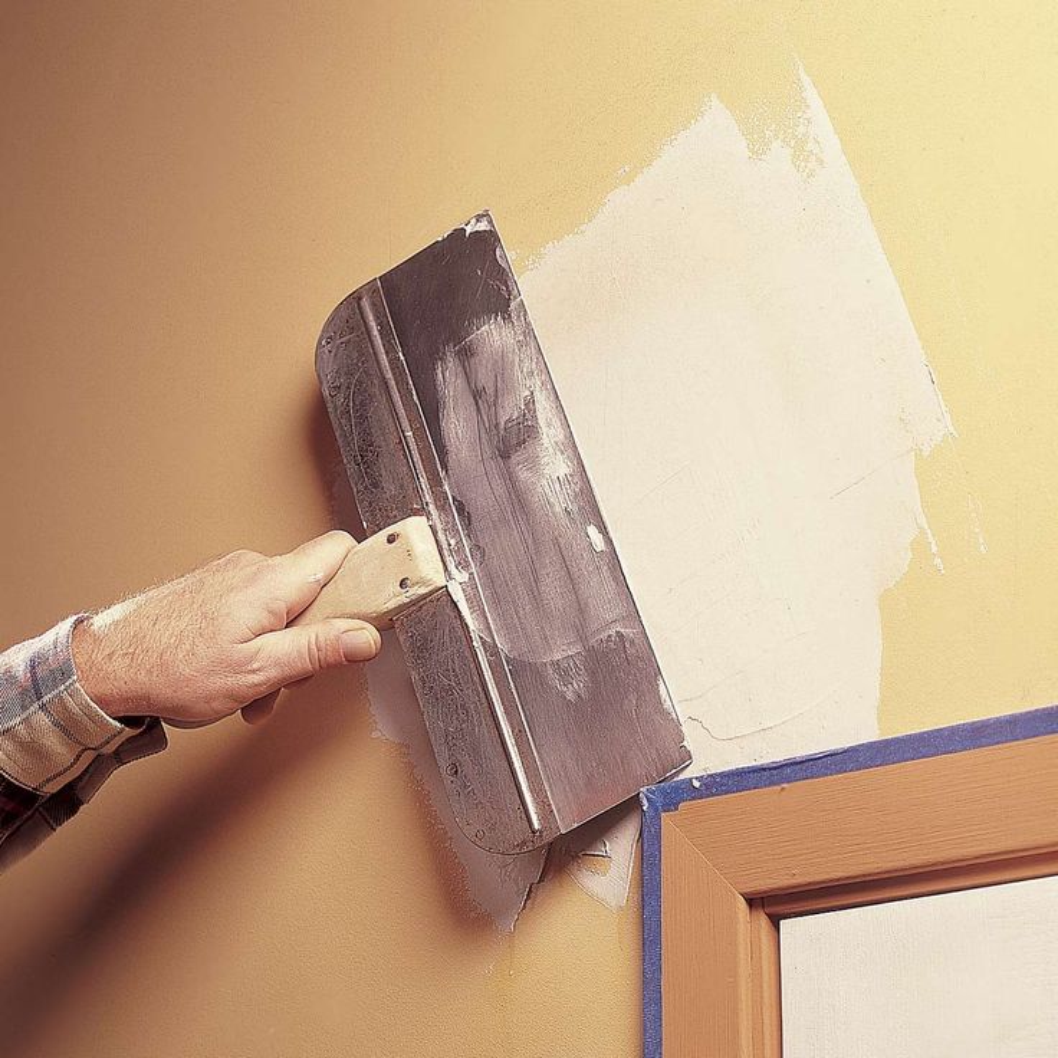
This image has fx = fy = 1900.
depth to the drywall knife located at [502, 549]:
94.1cm.
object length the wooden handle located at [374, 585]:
12.9cm.
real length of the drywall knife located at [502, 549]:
29.2cm.
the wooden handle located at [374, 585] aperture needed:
3.9cm.
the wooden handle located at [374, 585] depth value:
94.6cm.
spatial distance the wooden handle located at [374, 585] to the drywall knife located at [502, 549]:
6.6cm.
